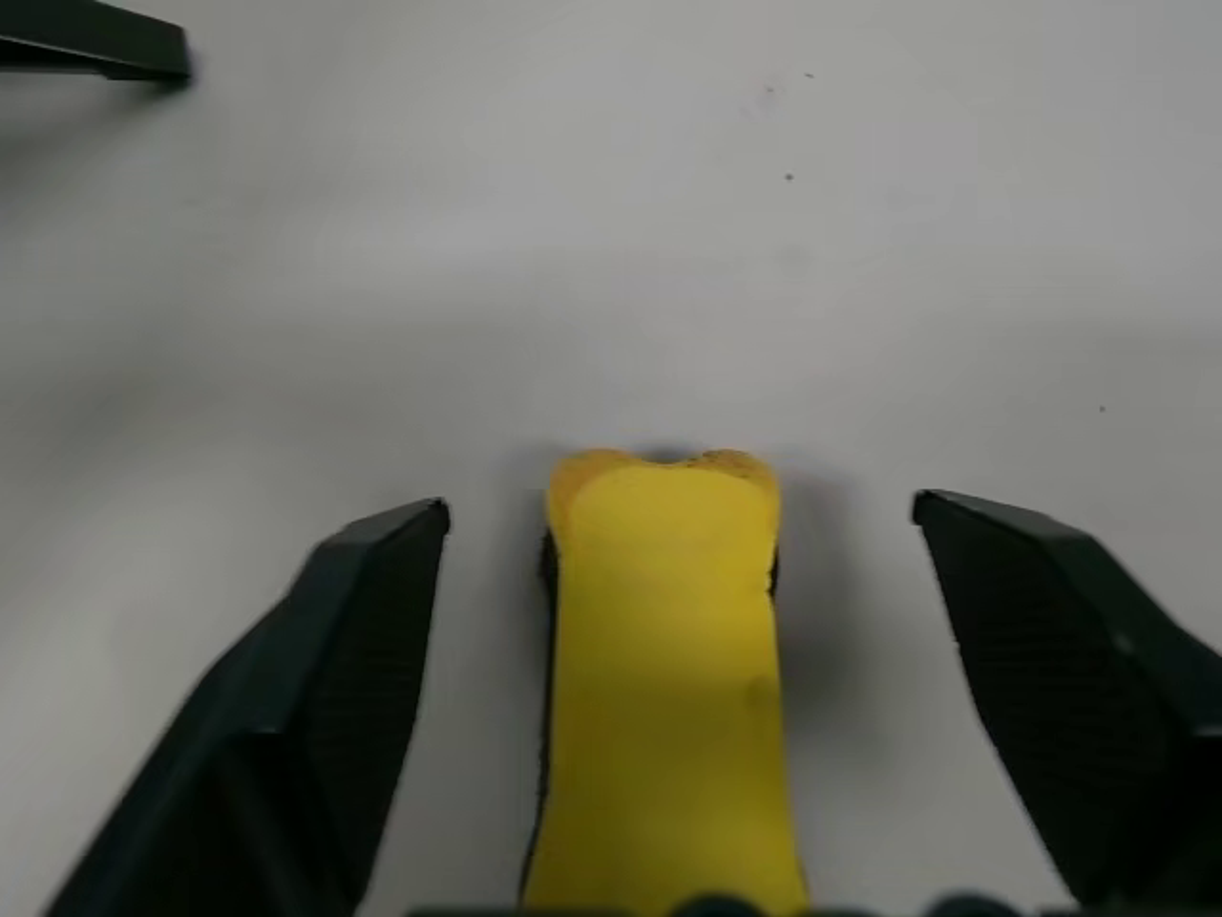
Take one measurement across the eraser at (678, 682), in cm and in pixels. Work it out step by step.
True size ≈ 3.2 cm
Opposite edges: (548, 682), (779, 682)
Size in the image = 779 - 548 = 231 px
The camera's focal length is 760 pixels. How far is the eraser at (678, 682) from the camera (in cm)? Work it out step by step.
Distance = focal length × true size / size in the image = 760 × 3.2 / 231 = 10.5 cm
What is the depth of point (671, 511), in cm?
11.0
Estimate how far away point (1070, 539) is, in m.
0.076
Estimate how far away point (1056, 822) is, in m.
0.074
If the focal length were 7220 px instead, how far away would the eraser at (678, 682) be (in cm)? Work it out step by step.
Distance = focal length × true size / size in the image = 7220 × 3.2 / 231 = 100.0 cm
